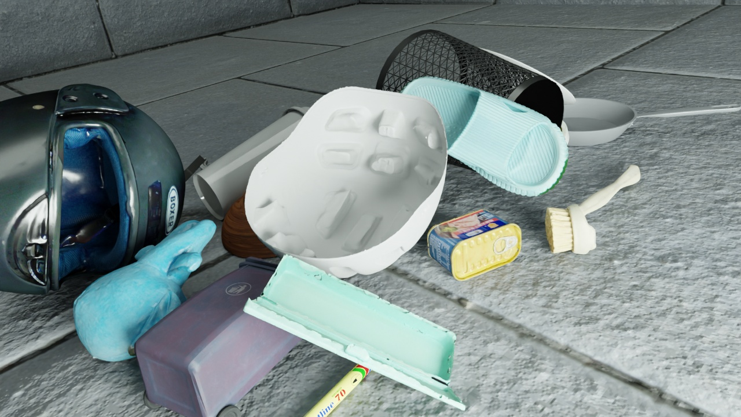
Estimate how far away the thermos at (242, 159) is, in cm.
87.4
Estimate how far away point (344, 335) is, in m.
0.433
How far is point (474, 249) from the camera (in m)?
0.619
